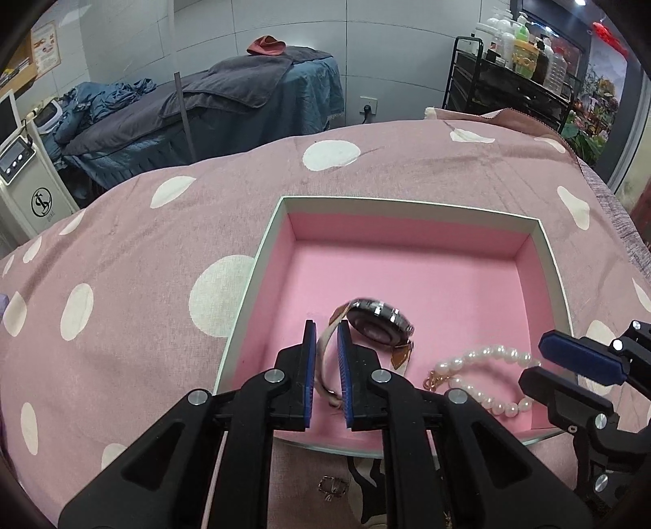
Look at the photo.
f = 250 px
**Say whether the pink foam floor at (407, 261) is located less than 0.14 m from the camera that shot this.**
no

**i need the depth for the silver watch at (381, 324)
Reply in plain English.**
0.133 m or so.

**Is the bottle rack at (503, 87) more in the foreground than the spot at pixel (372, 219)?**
no

